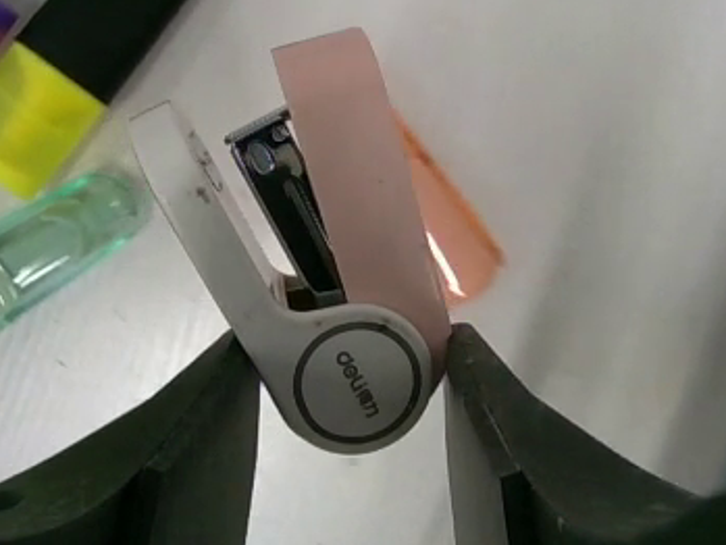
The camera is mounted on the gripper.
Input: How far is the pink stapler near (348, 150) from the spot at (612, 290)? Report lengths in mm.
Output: 177 mm
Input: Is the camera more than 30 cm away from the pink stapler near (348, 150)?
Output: No
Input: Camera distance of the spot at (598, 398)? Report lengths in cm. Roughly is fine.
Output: 29 cm
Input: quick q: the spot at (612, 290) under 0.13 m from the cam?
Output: No
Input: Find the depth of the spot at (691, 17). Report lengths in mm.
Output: 266 mm
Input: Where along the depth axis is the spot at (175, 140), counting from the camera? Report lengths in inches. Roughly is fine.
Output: 5 in
